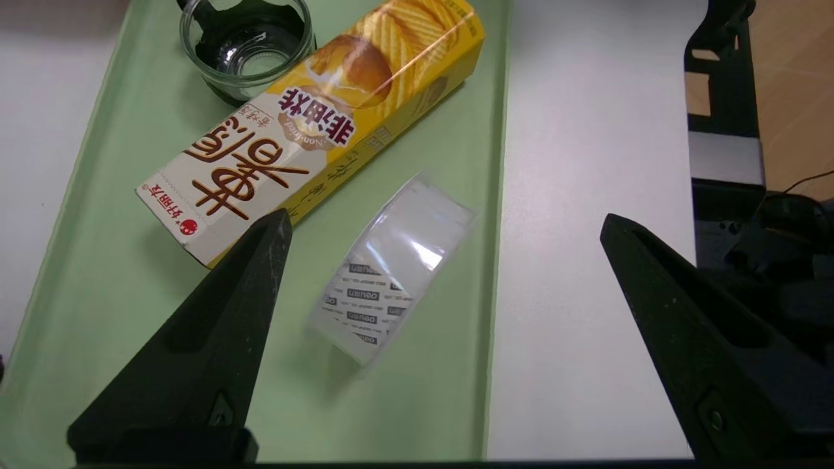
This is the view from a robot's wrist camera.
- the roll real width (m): 0.035
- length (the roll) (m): 0.085
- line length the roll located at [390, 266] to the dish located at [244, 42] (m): 0.212
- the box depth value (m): 0.223
